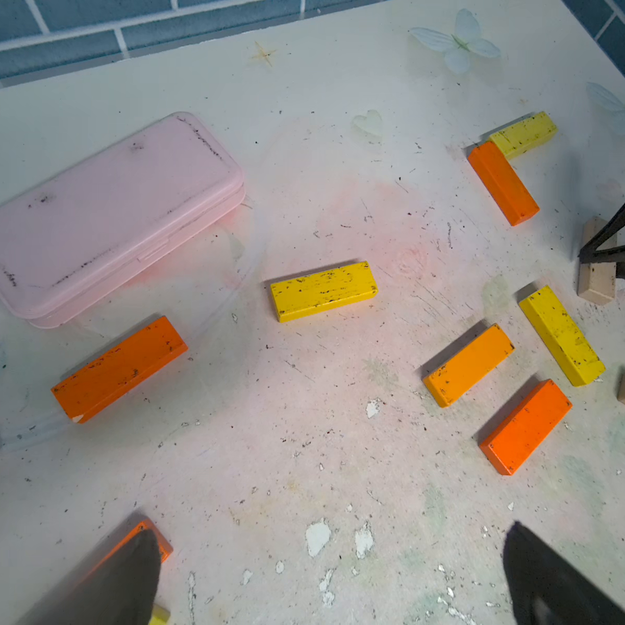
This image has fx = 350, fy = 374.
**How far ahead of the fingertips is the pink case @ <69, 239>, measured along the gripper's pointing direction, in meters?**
around 0.197m

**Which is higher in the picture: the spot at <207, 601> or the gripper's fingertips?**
the gripper's fingertips

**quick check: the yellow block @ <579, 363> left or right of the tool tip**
right

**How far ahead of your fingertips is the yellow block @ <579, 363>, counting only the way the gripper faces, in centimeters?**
around 21.0cm

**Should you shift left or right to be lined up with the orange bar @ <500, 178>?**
right

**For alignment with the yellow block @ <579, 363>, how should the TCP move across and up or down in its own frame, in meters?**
right: 0.227m and down: 0.080m

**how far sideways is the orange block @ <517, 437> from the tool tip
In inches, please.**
right: 6.1in

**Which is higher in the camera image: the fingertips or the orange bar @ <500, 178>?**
the orange bar @ <500, 178>

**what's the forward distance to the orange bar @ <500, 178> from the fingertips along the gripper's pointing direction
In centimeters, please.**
around 32.5cm

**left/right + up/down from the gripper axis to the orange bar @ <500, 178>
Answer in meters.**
right: 0.173m and up: 0.057m

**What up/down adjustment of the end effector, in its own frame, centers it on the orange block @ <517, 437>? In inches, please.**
down: 4.6in

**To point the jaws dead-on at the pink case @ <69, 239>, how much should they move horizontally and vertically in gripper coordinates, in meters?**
left: 0.193m and up: 0.029m

